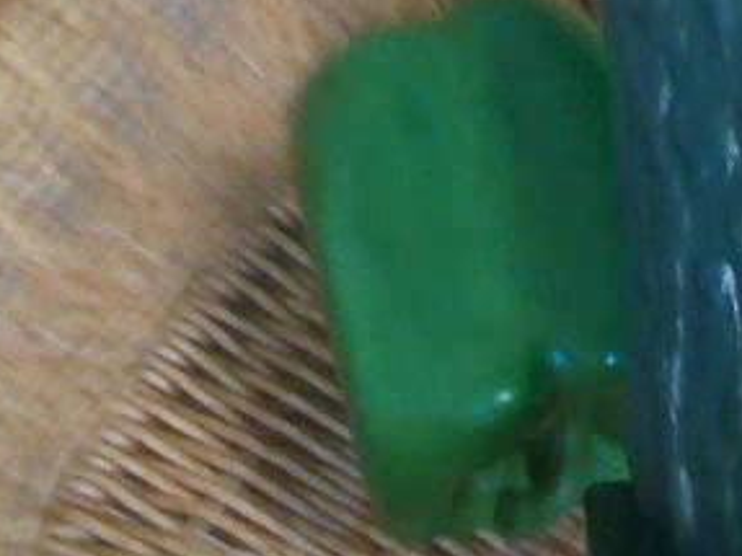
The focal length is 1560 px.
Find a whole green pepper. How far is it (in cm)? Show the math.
Location: (453, 140)
Endpoints: (446, 16), (482, 529)
Apparent size = √((482 − 446)² + (529 − 16)²) = 514 px
True size ≈ 8.4 cm
Distance from the camera = focal length × true size ÷ apparent size = 1560 × 8.4 ÷ 514 = 25.5 cm
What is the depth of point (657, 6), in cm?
16.6
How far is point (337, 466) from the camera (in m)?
0.285
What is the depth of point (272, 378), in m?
0.291
